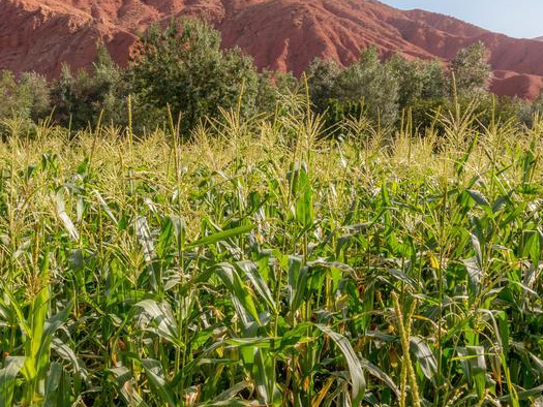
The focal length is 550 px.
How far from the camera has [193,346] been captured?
2003 millimetres

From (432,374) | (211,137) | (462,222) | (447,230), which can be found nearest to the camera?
(432,374)

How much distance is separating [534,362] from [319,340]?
871 millimetres

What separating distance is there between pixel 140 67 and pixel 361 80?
1640 cm

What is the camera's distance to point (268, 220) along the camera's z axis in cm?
294

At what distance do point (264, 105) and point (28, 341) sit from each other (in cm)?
2666

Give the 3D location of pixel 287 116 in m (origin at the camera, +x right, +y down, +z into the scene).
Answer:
(0.09, -0.54, 3.41)

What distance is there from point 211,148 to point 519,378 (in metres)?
3.21

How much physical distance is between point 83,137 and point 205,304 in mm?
4691

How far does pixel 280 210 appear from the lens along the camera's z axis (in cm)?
308

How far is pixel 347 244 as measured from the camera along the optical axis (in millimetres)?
2703

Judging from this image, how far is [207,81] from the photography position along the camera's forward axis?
80.4ft

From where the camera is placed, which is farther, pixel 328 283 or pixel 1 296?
pixel 328 283

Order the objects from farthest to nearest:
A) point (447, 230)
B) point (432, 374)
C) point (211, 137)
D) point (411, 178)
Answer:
1. point (211, 137)
2. point (411, 178)
3. point (447, 230)
4. point (432, 374)

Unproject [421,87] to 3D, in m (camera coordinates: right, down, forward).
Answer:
(10.76, -8.41, 40.75)

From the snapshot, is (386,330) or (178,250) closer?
(178,250)

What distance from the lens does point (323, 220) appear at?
2.95 meters

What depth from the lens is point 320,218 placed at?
318 centimetres

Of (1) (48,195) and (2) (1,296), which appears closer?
(2) (1,296)

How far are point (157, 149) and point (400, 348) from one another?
18.3ft

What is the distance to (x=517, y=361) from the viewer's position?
272 centimetres

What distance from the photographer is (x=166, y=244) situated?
2.19 metres

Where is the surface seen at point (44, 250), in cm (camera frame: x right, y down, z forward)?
(-104, 22, 243)
